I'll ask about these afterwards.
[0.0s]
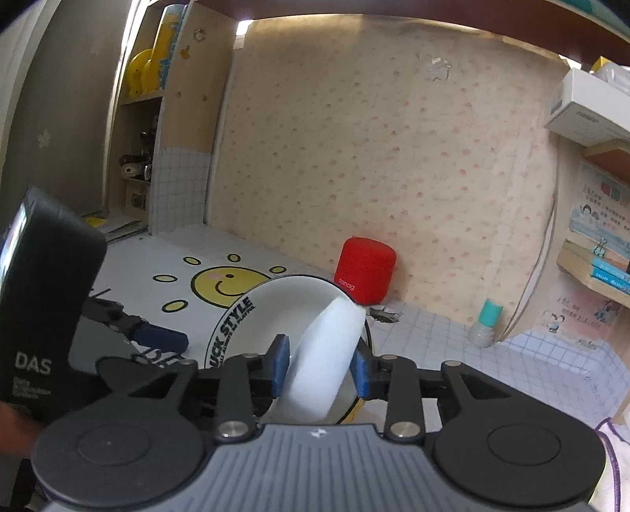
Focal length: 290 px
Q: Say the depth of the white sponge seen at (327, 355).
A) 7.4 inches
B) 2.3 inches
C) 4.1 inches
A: C
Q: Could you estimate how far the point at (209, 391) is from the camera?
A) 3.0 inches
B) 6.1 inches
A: A
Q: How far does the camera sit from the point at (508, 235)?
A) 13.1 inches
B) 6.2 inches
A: A
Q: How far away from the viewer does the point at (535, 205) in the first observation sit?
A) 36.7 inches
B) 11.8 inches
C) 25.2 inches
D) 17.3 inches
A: B
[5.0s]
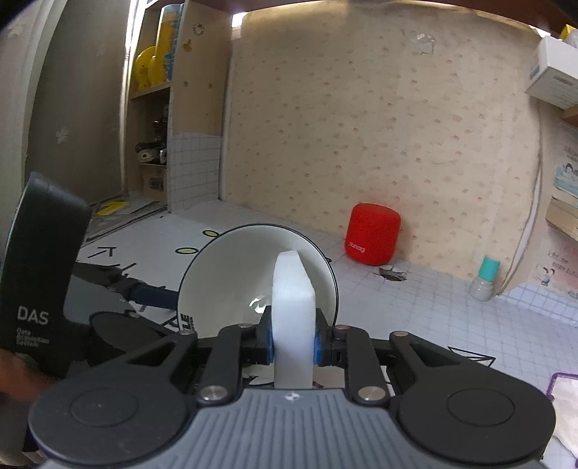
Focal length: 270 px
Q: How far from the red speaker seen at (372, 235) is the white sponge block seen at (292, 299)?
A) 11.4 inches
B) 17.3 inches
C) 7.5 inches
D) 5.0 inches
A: A
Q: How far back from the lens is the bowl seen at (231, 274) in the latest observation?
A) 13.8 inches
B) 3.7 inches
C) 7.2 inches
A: C
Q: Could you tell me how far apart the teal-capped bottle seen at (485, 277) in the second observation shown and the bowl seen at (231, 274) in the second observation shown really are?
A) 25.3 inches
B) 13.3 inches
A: B
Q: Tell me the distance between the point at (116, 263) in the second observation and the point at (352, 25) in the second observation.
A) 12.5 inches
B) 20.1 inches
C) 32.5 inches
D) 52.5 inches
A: B
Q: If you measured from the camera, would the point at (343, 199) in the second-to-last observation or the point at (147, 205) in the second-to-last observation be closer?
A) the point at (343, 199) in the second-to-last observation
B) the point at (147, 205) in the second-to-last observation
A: A
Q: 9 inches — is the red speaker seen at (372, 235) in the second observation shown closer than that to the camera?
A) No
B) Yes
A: A
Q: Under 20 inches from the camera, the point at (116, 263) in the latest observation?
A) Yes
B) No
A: A
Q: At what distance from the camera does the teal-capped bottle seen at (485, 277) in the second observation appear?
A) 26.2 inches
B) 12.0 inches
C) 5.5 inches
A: B
